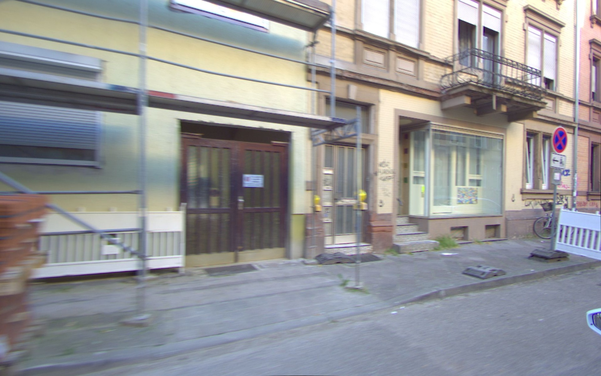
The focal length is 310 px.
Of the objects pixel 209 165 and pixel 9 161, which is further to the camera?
pixel 209 165

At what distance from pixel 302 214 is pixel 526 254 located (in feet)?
17.6

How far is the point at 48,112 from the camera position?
4554mm

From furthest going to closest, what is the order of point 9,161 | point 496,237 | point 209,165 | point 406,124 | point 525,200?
point 525,200
point 496,237
point 406,124
point 209,165
point 9,161

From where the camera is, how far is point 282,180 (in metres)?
6.49

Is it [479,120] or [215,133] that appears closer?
[479,120]

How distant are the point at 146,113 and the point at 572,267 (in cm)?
918

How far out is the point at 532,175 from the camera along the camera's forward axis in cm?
1078

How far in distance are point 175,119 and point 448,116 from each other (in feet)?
23.2

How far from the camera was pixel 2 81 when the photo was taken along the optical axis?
3527 millimetres

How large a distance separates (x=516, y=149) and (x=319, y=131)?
7.91 meters

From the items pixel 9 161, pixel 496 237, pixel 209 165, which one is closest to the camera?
pixel 9 161

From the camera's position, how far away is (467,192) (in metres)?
10.0

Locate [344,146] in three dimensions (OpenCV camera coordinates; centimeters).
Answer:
(98, -98, 726)

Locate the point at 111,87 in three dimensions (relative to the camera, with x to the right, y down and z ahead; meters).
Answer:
(-2.23, -1.15, 3.60)

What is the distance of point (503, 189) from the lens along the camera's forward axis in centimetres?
987

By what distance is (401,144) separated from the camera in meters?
9.09

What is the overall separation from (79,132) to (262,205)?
3.25 m

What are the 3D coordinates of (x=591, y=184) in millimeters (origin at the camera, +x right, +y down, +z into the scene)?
(12122, -220, 12960)

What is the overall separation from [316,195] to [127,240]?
11.9 feet

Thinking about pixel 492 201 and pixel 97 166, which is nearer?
pixel 97 166

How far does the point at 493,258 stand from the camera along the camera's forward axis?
6.95 meters

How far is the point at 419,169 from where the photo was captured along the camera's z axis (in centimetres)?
904
